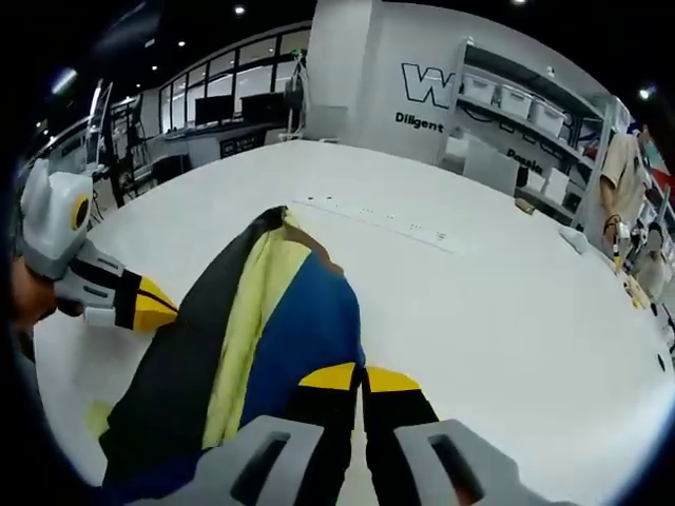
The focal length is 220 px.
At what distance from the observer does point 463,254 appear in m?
0.300

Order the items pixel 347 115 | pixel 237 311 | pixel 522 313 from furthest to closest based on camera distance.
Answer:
pixel 347 115 > pixel 522 313 > pixel 237 311

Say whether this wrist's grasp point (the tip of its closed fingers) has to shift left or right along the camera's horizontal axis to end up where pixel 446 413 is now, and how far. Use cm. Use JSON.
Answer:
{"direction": "right", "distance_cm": 6.2}

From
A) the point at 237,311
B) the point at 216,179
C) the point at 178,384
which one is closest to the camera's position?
the point at 178,384

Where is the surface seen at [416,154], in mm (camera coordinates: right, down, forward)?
(731, -1190, 2147)

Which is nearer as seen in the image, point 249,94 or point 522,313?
point 522,313

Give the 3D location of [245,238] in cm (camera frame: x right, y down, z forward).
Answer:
(-12.1, -2.9, 23.9)

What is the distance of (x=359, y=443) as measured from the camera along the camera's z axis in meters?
0.109

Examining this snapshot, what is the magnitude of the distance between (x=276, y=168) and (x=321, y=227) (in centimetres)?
32.9

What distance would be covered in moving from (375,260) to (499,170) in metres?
1.637

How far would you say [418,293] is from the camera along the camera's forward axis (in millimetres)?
228

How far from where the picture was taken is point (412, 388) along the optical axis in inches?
3.08

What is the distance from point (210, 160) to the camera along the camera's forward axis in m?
1.605

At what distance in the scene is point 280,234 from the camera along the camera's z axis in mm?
254

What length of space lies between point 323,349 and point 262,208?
0.935 ft

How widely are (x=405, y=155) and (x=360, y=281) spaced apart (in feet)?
7.843

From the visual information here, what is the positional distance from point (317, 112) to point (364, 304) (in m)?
2.310

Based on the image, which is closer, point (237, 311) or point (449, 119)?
point (237, 311)

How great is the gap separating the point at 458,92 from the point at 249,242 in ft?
6.187

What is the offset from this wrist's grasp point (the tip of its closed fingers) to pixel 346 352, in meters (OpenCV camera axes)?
(-0.013, -0.001, 0.001)

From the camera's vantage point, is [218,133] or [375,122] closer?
[218,133]

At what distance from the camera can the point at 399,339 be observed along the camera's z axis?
18.2 cm

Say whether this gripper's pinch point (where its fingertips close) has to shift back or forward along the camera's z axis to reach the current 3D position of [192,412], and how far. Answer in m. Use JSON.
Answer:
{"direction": "back", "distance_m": 0.029}

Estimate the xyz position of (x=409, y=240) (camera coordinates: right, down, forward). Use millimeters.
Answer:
(87, -32, 309)

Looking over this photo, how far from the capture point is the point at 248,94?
267.3cm

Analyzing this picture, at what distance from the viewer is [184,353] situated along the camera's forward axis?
0.131 metres

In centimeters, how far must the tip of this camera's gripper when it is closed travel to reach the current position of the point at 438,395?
7.6
